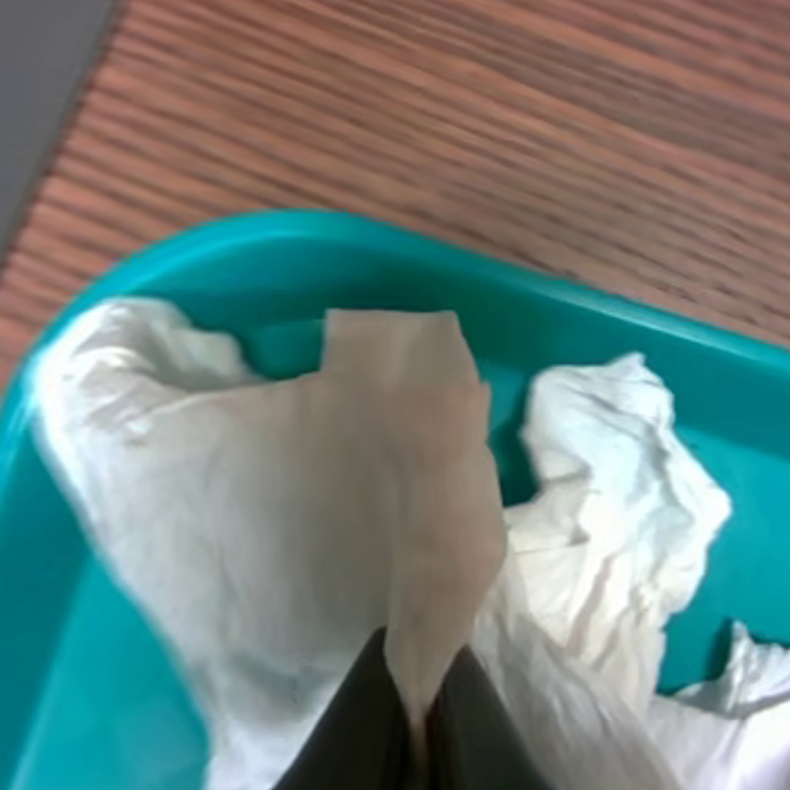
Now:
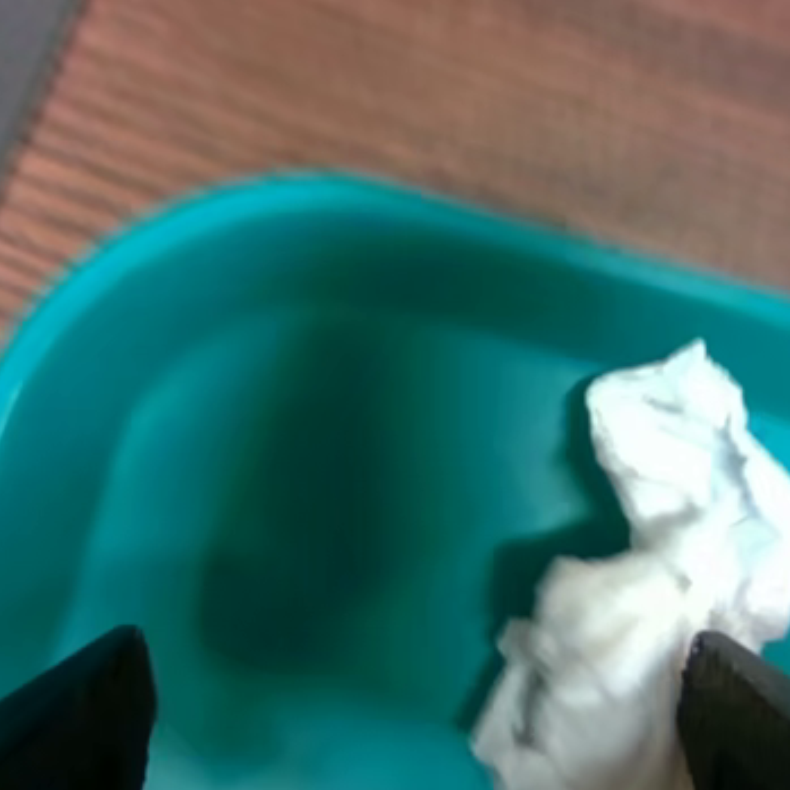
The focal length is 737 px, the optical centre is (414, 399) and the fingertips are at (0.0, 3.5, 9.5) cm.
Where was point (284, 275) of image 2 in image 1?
[282, 291]
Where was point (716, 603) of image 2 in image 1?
[634, 576]
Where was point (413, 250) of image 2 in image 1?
[393, 273]
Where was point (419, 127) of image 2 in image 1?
[402, 161]
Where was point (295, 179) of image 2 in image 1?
[294, 207]
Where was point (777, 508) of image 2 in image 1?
[693, 498]
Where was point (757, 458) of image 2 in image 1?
[678, 453]
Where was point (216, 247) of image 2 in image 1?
[221, 267]
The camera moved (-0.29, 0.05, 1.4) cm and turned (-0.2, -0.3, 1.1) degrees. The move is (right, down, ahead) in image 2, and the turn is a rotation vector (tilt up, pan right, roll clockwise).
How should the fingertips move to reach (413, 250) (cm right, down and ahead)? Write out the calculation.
In image 1: (393, 273)
Lens distortion: small
With the camera's turn undone = (393, 273) rotated by (0.2, 0.3, -1.1) degrees = (394, 271)
Disparity in y = 271 - 250 = 21 px
Pixels from centre = 271 - 399 = -128 px
Depth = (focal length * move down - pixels from centre * move ahead) / disparity = (737 * 0.05 - (-128) * 1.4) / 21 = (36.85 - (-179.2)) / 21 = 216.05 / 21 = 10.3 cm
Right of the camera = (x - centre x) * depth / focal length = (413 - 414) * 10.3 / 737 = 0.0 cm
Down from the camera = (y - centre y) * depth / focal length = (250 - 399) * 10.3 / 737 = -2.1 cm
Offset = (right, down, depth) - fingertips = (0.0, -2.1, 10.3) - (0.0, 3.5, 9.5) = (0.0, -5.6, 0.8) cm
If I closed now, would that point be between the fingertips? no
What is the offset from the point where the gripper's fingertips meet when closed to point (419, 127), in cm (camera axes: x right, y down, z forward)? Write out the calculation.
In image 1: (402, 161)
Lens distortion: small
With the camera's turn undone = (402, 161) rotated by (0.2, 0.3, -1.1) degrees = (401, 158)
Disparity in y = 158 - 127 = 31 px
Pixels from centre = 158 - 399 = -241 px
Depth = (focal length * move down - pixels from centre * move ahead) / disparity = (737 * 0.05 - (-241) * 1.4) / 31 = (36.85 - (-337.4)) / 31 = 374.25 / 31 = 12.1 cm
Right of the camera = (x - centre x) * depth / focal length = (419 - 414) * 12.1 / 737 = 0.1 cm
Down from the camera = (y - centre y) * depth / focal length = (127 - 399) * 12.1 / 737 = -4.5 cm
Offset = (right, down, depth) - fingertips = (0.1, -4.5, 12.1) - (0.0, 3.5, 9.5) = (0.1, -8.0, 2.6) cm
If I closed now, would that point be between the fingertips? no
